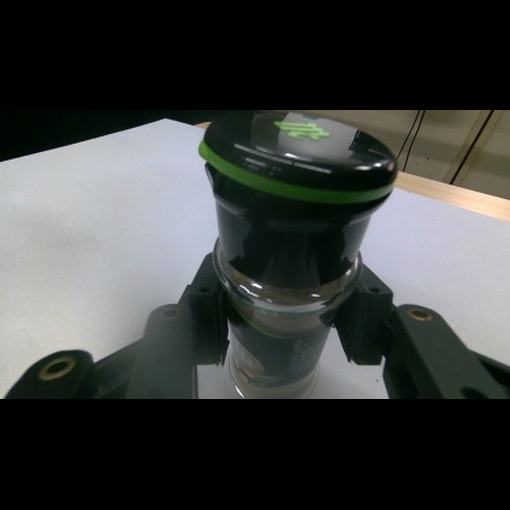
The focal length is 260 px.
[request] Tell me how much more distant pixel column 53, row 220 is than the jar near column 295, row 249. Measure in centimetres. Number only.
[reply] 16.4
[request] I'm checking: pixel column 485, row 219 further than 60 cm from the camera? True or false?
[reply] false
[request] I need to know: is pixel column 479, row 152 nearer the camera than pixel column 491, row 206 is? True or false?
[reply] false
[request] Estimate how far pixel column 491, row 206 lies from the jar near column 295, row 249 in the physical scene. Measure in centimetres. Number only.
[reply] 34.8
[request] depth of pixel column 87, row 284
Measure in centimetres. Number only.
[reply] 16.7
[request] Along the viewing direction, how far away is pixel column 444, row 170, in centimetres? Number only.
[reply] 117.0
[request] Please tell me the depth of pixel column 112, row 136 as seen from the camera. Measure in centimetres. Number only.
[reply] 38.5
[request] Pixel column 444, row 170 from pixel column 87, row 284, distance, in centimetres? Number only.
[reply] 144.7
